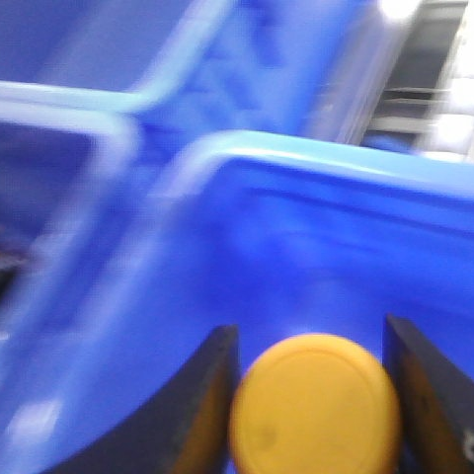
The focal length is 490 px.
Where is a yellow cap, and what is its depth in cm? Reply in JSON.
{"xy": [315, 410], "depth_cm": 9.7}
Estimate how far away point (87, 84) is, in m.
0.57
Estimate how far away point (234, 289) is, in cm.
27.3
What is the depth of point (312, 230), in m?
0.27
